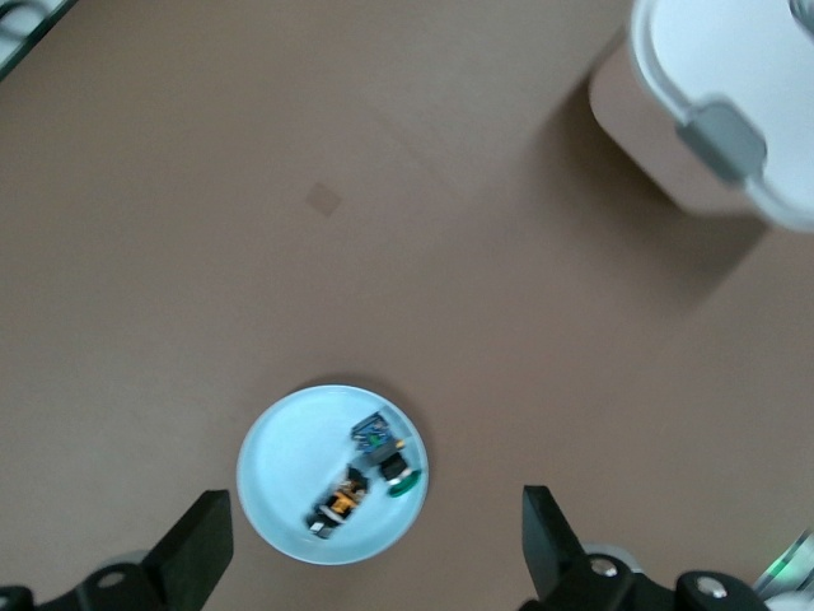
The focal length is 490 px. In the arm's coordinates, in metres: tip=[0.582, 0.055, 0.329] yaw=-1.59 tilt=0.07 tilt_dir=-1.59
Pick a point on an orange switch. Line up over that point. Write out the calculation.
Orange switch: pixel (338, 498)
Where the gripper would land: (379, 344)
Error right in the image ≈ -0.042 m
Error up in the image ≈ -0.145 m
Image right, in the arm's axes = (cos(yaw), sin(yaw)) = (cos(-1.59), sin(-1.59)) = (-0.019, -1.000)
Image up, in the arm's axes = (-sin(yaw), cos(yaw)) = (1.000, -0.019)
Move = error right × image right + error up × image up = -0.042 × (-0.019, -1.000) + (-0.145) × (1.000, -0.019) = (-0.144, 0.045) m
New position = tip + move = (0.582, 0.055) + (-0.144, 0.045) = (0.438, 0.100) m
Distance to move = √((-0.144)² + 0.045²) = 0.151 m
Lined up before moving (within 0.02 m)? 0.151 ≥ 0.02, so no
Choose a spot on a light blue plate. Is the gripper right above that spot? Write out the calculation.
Light blue plate: pixel (282, 466)
Where the gripper would land: (379, 344)
Error right in the image ≈ -0.100 m
Error up in the image ≈ -0.123 m
Image right, in the arm's axes = (cos(yaw), sin(yaw)) = (cos(-1.59), sin(-1.59)) = (-0.019, -1.000)
Image up, in the arm's axes = (-sin(yaw), cos(yaw)) = (1.000, -0.019)
Move = error right × image right + error up × image up = -0.100 × (-0.019, -1.000) + (-0.123) × (1.000, -0.019) = (-0.121, 0.102) m
New position = tip + move = (0.582, 0.055) + (-0.121, 0.102) = (0.461, 0.157) m
Distance to move = √((-0.121)² + 0.102²) = 0.158 m
Lined up (within 0.02 m)? 0.158 ≥ 0.02, so no
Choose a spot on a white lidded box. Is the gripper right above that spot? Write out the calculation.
White lidded box: pixel (731, 110)
Where the gripper would land: (379, 344)
Error right in the image ≈ 0.254 m
Error up in the image ≈ 0.184 m
Image right, in the arm's axes = (cos(yaw), sin(yaw)) = (cos(-1.59), sin(-1.59)) = (-0.019, -1.000)
Image up, in the arm's axes = (-sin(yaw), cos(yaw)) = (1.000, -0.019)
Move = error right × image right + error up × image up = 0.254 × (-0.019, -1.000) + 0.184 × (1.000, -0.019) = (0.179, -0.257) m
New position = tip + move = (0.582, 0.055) + (0.179, -0.257) = (0.761, -0.202) m
Distance to move = √(0.179² + (-0.257)²) = 0.313 m
Lined up (within 0.02 m)? 0.313 ≥ 0.02, so no
